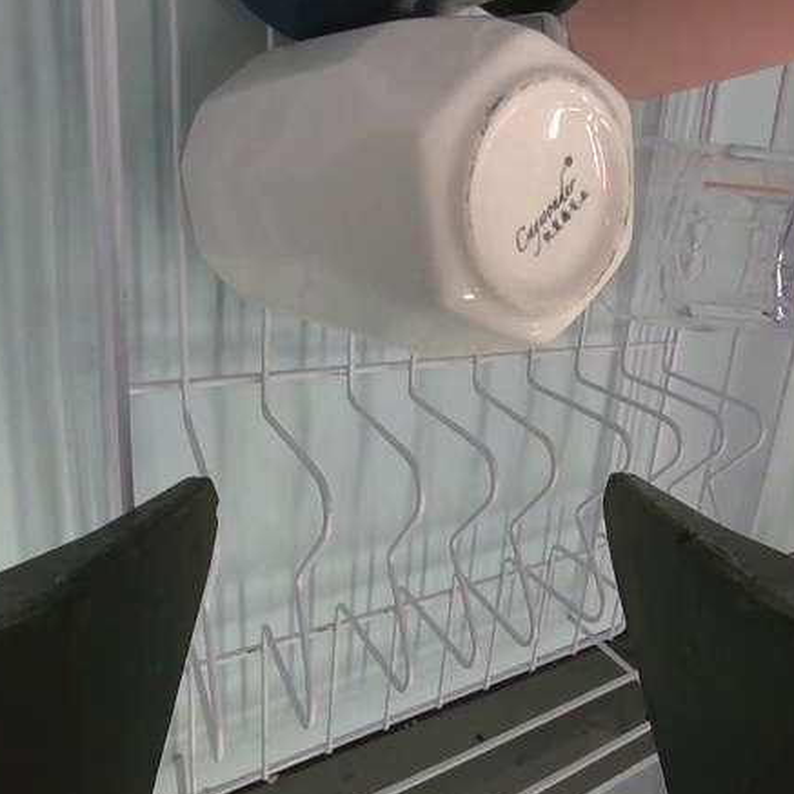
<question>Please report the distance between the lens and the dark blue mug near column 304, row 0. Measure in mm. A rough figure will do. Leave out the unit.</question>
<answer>193</answer>
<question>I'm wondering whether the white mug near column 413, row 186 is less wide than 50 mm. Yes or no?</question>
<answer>No.</answer>
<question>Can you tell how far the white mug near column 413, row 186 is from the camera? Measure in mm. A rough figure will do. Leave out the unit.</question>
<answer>133</answer>
